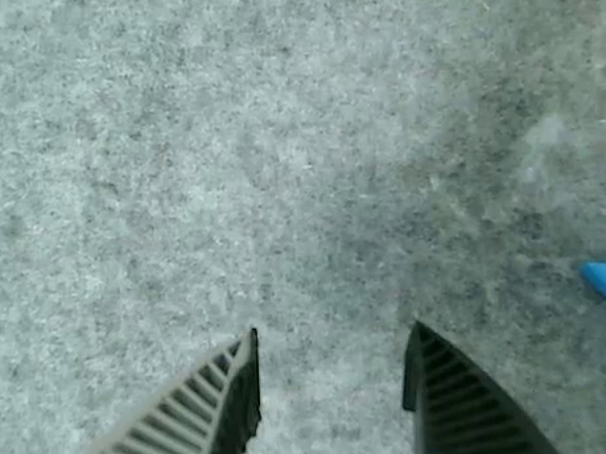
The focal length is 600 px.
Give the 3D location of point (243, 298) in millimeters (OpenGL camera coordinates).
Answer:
(-15, -18, -152)

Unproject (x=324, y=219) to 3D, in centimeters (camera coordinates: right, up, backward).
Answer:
(0.5, 0.2, -15.1)

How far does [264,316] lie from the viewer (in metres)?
0.151

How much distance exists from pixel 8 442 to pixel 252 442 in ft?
0.214

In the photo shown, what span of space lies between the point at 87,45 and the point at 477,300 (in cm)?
12.0

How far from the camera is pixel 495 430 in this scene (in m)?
0.092

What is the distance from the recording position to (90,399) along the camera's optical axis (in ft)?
0.512

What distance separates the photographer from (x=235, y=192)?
154 mm

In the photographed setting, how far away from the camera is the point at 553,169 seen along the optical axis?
0.475ft

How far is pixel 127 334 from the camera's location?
0.156 meters

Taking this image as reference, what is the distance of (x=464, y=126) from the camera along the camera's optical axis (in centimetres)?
14.8

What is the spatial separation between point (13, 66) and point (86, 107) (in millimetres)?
23

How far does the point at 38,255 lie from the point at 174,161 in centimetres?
4.4

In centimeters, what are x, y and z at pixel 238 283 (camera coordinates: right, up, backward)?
(-1.6, -1.4, -15.3)

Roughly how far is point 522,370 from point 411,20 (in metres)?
0.090

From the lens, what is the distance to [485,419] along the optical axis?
95mm

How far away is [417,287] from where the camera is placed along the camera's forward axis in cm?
14.7

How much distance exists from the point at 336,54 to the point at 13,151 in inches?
3.49
